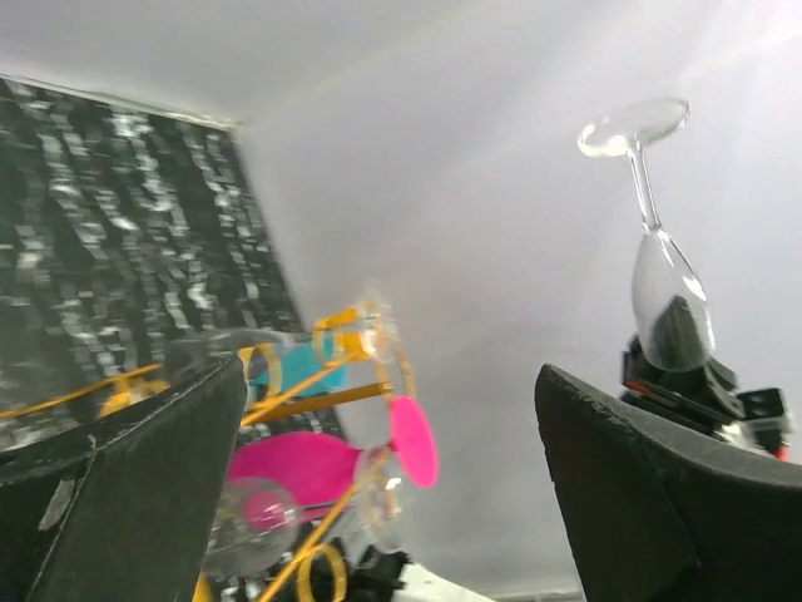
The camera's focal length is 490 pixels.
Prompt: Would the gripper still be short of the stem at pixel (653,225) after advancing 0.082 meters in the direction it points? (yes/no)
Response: yes

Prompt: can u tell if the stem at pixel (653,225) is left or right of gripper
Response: right

